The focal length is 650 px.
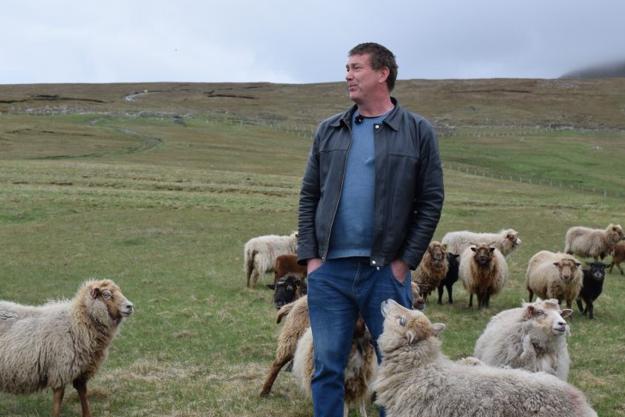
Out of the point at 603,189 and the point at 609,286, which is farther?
the point at 603,189

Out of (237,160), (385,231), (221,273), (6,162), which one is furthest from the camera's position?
(237,160)

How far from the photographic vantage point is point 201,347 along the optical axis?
11412mm

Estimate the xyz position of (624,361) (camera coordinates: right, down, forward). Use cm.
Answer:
(498, 244, 1094)

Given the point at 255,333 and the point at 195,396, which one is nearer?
the point at 195,396

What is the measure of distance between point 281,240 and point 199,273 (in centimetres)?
253

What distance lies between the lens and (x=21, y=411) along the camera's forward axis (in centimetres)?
812

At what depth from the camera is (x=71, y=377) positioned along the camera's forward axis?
7.90 meters

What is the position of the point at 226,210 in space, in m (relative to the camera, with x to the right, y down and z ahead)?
(-4.19, 0.10, 31.69)

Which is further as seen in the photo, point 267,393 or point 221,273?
point 221,273

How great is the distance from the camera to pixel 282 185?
4281cm

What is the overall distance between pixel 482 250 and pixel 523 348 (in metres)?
7.53

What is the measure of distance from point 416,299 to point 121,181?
31.6 meters

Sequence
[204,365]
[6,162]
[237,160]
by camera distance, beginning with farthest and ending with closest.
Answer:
[237,160], [6,162], [204,365]

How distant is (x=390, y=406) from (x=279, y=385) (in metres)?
3.54

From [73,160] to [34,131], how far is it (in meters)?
25.1

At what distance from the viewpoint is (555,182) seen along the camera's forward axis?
187 feet

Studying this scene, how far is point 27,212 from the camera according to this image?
2819 cm

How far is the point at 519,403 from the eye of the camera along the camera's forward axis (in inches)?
208

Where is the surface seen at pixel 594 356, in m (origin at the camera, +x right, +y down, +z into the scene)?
(4.64, 2.43, 11.26)

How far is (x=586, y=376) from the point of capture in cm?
993

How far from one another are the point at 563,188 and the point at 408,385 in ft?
171

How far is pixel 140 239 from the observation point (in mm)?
23652
